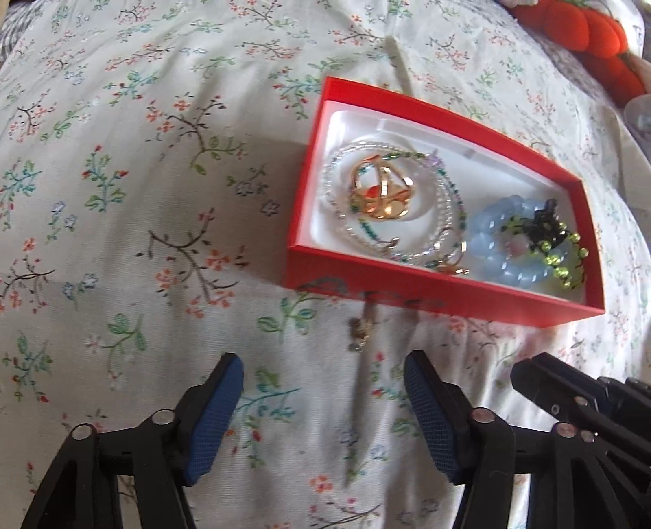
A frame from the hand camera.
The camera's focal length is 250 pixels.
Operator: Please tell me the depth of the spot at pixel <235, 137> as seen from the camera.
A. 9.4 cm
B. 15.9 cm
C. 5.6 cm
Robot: B
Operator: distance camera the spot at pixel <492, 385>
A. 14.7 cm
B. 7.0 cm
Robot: A
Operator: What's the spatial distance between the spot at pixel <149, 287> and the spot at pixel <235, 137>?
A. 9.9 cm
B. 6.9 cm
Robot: A
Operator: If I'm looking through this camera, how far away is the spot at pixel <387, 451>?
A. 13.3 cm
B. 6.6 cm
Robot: A
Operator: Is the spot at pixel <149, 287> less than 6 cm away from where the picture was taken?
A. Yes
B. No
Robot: B
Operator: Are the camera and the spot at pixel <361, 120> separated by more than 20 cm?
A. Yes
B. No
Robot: B
